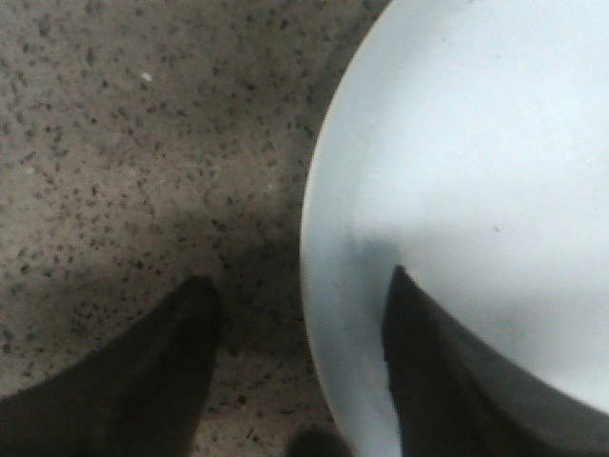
<question>what depth is point (x=435, y=417) at
No need to be exact.</question>
<answer>9 centimeters</answer>
<question>Estimate how far point (x=115, y=292) lies from point (x=182, y=76) in the physical scene. No need to be exact.</question>
<answer>6 centimeters</answer>
<question>Using depth, how far is point (x=339, y=422) from point (x=435, y=417)? No need to be exact.</question>
<answer>4 centimeters</answer>
